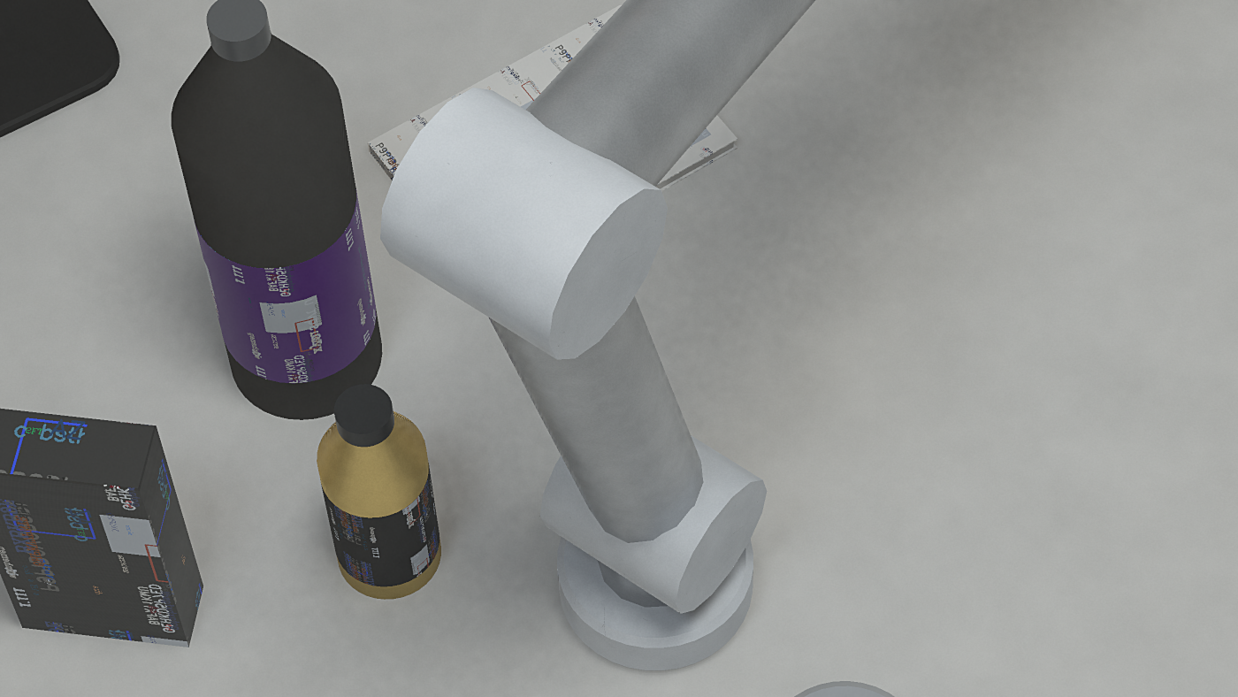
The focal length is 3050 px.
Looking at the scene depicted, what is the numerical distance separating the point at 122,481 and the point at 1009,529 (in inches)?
19.50

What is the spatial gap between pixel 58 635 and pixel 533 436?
0.938ft

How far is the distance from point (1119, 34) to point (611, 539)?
0.52 meters

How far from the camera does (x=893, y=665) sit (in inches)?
64.75

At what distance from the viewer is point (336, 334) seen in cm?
167.7

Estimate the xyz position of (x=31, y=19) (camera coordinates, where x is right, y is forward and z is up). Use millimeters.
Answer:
(-363, 1884, 204)

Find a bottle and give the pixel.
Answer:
[277,216]

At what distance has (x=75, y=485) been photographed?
151.8cm

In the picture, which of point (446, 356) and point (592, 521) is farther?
point (446, 356)

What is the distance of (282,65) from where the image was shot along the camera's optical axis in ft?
4.99

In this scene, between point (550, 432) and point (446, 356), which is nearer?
point (550, 432)

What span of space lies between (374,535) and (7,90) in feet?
1.41

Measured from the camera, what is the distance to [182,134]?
1.55m

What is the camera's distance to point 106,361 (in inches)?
69.31

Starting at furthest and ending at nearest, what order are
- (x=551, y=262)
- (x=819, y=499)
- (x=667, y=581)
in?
(x=819, y=499)
(x=667, y=581)
(x=551, y=262)

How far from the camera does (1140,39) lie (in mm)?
1868

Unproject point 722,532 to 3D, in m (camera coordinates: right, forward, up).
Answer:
(0.053, 1.568, -0.095)

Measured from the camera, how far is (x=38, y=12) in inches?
74.27
